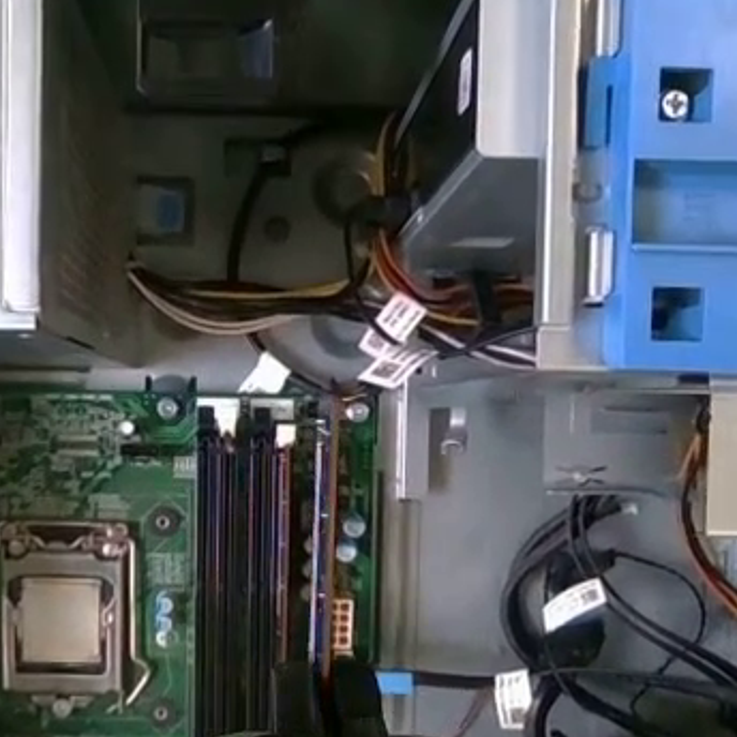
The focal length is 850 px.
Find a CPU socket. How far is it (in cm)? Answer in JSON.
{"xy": [65, 570], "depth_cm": 32.3}
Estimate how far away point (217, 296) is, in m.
0.318
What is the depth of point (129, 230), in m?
0.311
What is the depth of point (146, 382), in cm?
33.1
